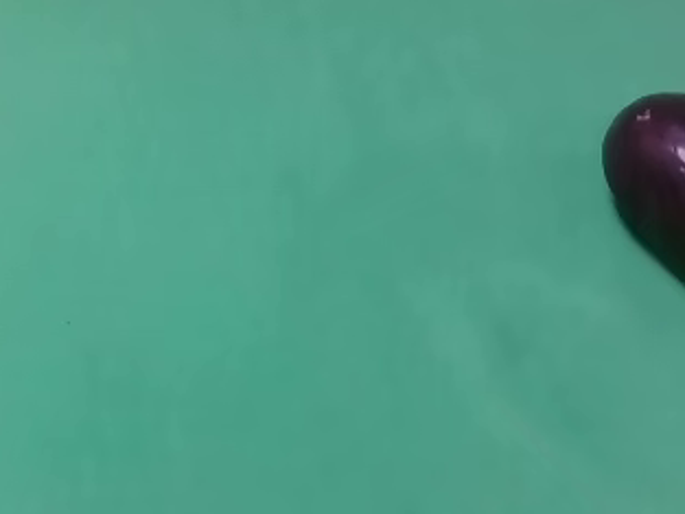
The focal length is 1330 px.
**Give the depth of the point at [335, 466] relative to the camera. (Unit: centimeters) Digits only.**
38.6

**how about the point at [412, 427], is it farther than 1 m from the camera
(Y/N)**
N

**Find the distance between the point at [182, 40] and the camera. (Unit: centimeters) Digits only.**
48.3

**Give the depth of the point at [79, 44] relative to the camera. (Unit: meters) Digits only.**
0.478

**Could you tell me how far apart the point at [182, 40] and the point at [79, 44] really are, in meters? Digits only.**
0.037

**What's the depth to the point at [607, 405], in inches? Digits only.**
16.0

